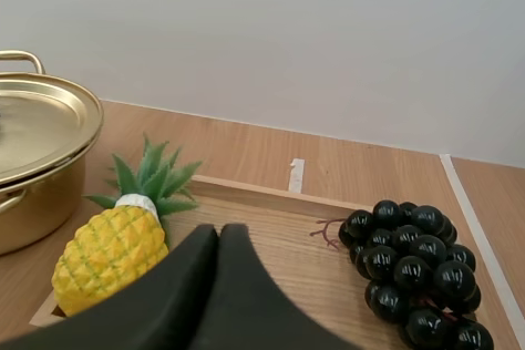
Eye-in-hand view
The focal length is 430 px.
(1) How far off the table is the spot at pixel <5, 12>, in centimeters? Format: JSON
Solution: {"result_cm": 9.1}
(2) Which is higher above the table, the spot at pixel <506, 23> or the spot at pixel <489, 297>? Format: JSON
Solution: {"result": "spot at pixel <506, 23>"}
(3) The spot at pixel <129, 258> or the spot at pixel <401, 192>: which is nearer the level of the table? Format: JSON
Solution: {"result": "spot at pixel <401, 192>"}
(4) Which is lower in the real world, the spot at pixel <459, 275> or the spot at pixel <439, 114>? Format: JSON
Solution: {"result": "spot at pixel <439, 114>"}
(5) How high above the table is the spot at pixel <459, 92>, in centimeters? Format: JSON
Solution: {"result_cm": 7.7}
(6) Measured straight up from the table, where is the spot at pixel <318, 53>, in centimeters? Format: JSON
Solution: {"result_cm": 9.6}
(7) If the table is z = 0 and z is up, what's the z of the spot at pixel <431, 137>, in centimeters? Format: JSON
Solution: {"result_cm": 2.0}
